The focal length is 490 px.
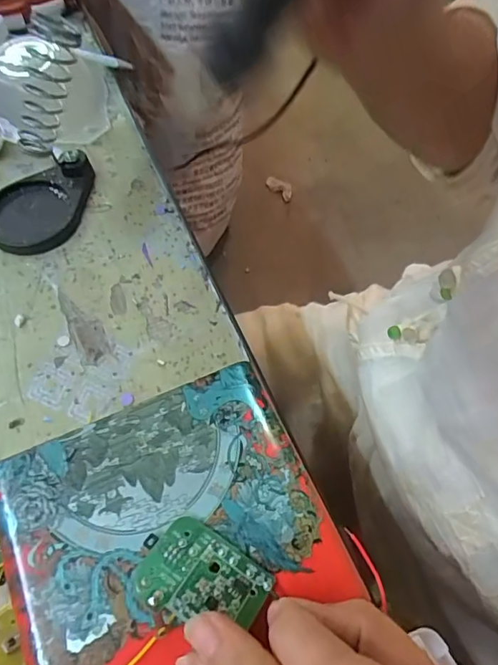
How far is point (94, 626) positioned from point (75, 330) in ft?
0.66

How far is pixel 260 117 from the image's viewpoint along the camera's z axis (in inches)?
37.72

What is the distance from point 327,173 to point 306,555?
3.835ft

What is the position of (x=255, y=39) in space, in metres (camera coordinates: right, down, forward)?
(0.010, -0.480, 0.810)

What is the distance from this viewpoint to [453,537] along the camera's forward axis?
0.868ft

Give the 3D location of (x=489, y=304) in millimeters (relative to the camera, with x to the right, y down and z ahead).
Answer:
(110, -13, 223)

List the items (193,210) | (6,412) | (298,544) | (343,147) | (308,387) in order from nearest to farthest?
(298,544)
(6,412)
(308,387)
(193,210)
(343,147)

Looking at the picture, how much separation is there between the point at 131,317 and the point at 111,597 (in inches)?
7.65

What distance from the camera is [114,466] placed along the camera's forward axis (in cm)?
19.5

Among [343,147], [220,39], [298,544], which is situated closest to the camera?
[298,544]

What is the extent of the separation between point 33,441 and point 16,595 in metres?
0.13

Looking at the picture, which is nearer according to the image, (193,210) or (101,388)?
(101,388)

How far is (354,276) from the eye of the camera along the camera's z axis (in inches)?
53.27

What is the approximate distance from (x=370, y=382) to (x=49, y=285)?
23.8cm

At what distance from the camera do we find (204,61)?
2.634 feet

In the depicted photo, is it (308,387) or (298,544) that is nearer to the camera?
(298,544)

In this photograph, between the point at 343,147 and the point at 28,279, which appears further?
the point at 343,147

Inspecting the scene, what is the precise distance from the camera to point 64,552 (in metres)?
0.18

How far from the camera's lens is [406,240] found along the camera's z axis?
4.408 ft

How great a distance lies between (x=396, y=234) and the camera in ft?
4.39

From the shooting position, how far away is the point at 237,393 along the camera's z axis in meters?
0.21

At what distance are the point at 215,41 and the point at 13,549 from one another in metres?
0.81

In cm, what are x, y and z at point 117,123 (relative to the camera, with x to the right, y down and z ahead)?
(-11.3, -18.0, 42.8)
